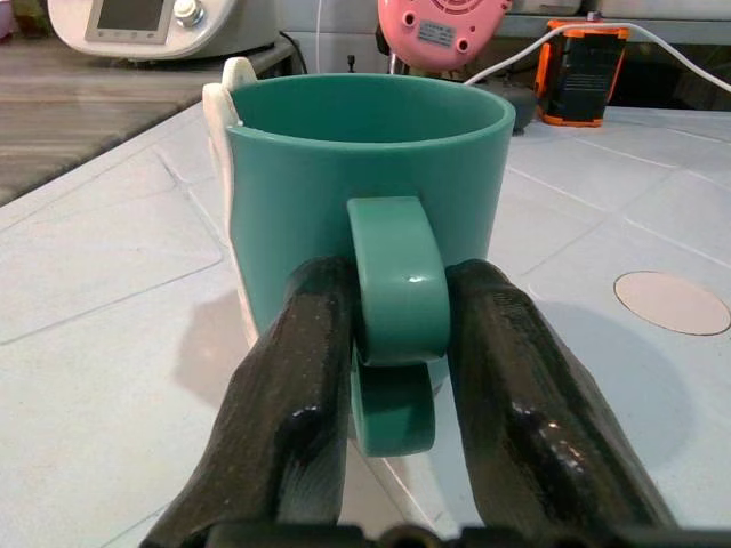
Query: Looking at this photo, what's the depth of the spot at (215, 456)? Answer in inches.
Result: 2.3
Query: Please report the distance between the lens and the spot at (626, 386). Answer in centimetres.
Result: 16.9
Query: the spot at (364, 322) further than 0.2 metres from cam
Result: Nope.
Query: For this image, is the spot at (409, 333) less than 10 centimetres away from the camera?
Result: Yep.
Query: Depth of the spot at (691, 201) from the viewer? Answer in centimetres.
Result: 30.8
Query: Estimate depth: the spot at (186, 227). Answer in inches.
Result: 10.3
